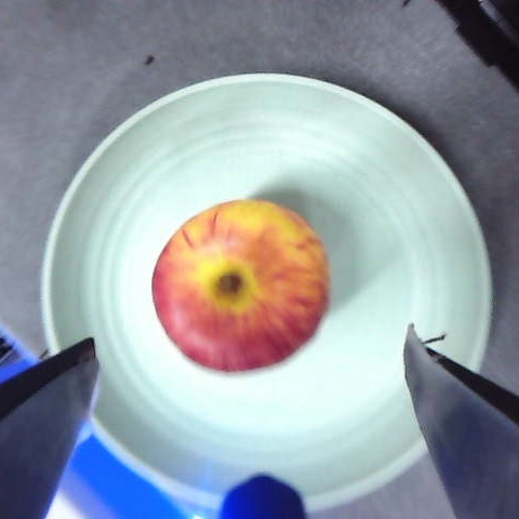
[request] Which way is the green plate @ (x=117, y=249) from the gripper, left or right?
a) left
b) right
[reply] a)
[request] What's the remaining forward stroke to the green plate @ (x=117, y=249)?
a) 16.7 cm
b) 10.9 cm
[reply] b)
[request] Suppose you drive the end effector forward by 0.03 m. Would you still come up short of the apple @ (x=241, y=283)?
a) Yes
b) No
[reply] a)
